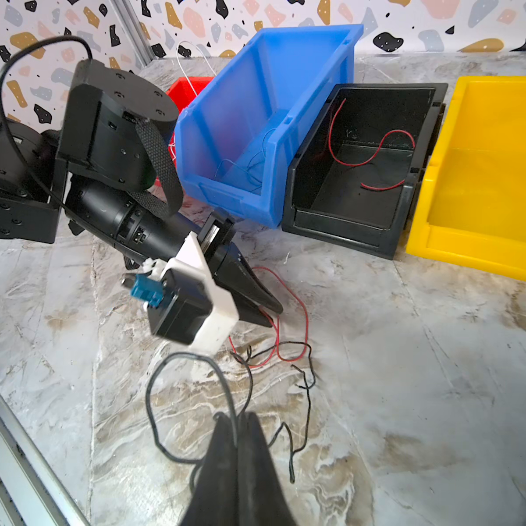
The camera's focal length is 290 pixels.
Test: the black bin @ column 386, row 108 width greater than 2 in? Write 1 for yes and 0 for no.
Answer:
1
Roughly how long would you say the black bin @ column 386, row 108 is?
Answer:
7.3 in or so.
